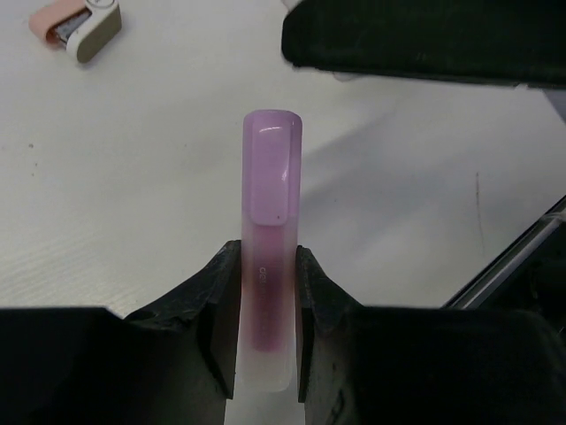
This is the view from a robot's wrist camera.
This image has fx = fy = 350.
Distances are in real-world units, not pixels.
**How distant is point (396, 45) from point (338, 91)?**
290 millimetres

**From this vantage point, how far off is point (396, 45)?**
87 millimetres

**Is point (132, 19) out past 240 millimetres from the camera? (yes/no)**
yes

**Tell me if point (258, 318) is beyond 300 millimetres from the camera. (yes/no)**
no

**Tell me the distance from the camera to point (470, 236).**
364 millimetres

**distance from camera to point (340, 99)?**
360 millimetres

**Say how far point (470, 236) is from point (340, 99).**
199 millimetres

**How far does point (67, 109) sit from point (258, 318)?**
232 millimetres

